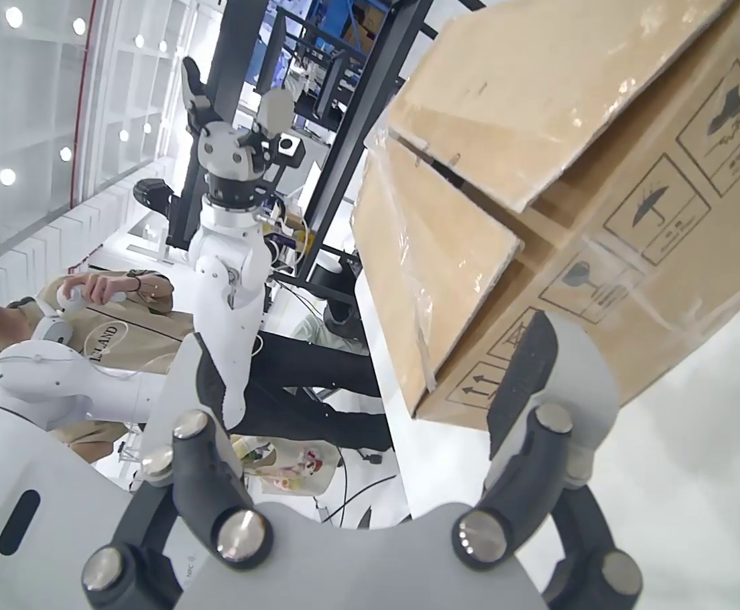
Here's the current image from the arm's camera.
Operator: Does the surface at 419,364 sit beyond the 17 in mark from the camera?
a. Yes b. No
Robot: b.
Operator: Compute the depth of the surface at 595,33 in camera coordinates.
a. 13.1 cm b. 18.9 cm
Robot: a.
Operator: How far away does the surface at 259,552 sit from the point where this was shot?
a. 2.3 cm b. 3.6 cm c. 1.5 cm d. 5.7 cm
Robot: d.
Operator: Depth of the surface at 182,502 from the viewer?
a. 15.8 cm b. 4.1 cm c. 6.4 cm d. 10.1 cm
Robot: c.
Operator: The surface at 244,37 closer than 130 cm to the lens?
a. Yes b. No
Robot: a.
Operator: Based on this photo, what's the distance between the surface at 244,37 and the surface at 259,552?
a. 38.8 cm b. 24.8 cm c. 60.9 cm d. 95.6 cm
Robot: d.
